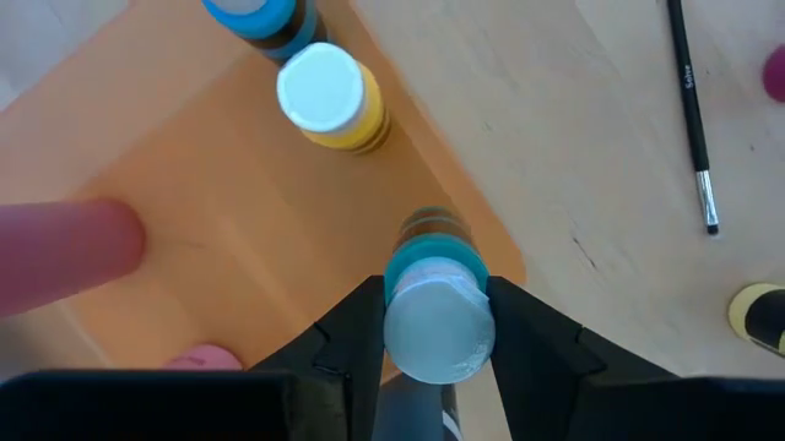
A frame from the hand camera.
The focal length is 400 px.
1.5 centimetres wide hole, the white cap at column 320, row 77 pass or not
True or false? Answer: false
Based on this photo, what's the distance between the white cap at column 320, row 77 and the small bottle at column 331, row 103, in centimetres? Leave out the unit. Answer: 0.8
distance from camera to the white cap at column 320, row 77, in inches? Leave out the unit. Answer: 4.7
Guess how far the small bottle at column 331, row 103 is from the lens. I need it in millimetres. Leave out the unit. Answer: 122
